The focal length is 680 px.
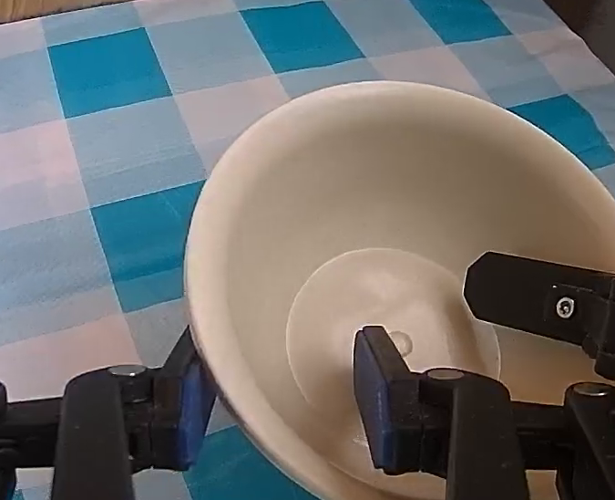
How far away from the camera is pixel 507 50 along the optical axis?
401mm

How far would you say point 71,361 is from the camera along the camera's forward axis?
0.813ft

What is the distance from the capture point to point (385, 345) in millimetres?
140

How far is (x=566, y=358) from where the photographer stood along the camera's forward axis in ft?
0.534

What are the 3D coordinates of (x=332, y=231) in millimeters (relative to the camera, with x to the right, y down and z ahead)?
(7, -5, 181)

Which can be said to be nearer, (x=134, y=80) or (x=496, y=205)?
(x=496, y=205)

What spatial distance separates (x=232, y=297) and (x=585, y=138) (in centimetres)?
29.3

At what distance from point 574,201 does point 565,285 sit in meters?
0.036

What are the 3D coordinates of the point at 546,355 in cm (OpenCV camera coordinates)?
(6.2, 2.8, 16.8)

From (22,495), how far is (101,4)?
0.916 feet

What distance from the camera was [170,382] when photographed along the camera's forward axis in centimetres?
11.4

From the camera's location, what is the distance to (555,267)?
14.7 centimetres

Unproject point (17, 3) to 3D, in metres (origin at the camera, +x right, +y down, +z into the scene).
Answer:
(-0.164, -0.136, 0.341)

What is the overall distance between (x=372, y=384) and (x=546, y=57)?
1.133ft

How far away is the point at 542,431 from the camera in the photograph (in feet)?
0.320

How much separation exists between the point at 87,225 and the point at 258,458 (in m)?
0.123

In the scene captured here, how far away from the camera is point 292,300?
17.6 centimetres

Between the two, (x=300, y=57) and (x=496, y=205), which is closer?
(x=496, y=205)

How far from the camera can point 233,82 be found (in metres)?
0.346

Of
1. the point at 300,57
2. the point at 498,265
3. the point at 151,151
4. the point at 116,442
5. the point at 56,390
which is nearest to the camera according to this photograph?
the point at 116,442

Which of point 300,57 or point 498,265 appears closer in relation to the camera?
point 498,265

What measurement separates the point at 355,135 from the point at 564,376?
0.268 feet

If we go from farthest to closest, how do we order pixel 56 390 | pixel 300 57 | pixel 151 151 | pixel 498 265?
pixel 300 57
pixel 151 151
pixel 56 390
pixel 498 265
